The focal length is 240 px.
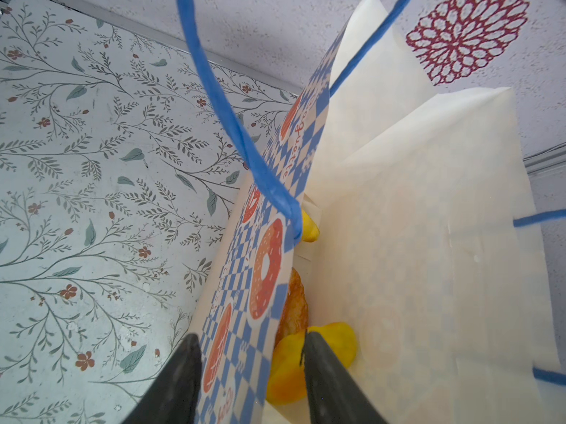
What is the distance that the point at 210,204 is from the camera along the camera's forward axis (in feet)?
1.181

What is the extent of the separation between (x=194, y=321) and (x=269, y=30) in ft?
1.495

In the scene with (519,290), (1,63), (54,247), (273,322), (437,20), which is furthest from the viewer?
(437,20)

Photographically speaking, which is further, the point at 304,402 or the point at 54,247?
the point at 54,247

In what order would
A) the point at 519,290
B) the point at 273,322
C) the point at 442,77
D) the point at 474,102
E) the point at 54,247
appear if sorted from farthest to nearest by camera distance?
the point at 442,77 → the point at 54,247 → the point at 474,102 → the point at 519,290 → the point at 273,322

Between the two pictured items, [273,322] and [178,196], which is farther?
[178,196]

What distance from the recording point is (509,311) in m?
0.147

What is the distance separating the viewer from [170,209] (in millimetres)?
333

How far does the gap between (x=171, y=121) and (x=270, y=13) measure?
0.237 m

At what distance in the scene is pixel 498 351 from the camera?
156 mm

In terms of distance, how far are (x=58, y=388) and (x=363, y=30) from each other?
0.421m

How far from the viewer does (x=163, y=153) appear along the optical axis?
350 mm

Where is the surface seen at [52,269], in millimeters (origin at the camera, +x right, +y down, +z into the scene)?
(-274, 64, 260)

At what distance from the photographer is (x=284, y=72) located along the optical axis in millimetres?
486

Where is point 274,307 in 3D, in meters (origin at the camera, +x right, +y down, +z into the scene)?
(-0.004, 0.032, 0.088)

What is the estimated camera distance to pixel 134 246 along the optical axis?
0.302 m

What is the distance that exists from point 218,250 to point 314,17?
387mm

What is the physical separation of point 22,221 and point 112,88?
213 mm

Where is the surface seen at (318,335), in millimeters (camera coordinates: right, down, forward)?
(12, 40, 88)

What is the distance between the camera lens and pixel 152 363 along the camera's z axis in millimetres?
280

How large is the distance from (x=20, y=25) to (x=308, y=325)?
22.60 inches

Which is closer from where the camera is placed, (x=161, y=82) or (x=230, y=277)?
(x=230, y=277)

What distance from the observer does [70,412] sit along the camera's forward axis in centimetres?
23.8
